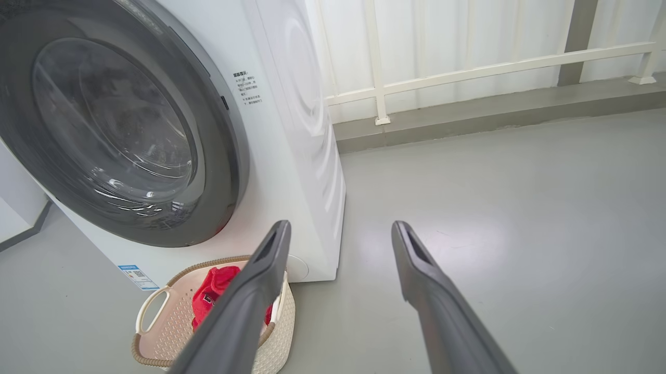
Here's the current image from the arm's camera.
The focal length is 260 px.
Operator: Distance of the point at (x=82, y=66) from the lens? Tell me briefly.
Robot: 0.388 m.
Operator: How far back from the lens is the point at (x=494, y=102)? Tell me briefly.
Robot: It's 1.296 m away.
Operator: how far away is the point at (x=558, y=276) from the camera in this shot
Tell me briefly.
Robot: The point at (x=558, y=276) sits about 0.563 m away.
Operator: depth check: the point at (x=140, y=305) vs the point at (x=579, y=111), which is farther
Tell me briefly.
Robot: The point at (x=579, y=111) is more distant.
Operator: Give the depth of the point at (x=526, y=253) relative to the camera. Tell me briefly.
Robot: The depth is 0.634 m.
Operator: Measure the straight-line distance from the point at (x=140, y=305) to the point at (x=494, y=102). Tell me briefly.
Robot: Around 1.745 m, point to point.
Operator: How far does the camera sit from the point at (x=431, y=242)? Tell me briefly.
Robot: The camera is 0.735 m from the point at (x=431, y=242).
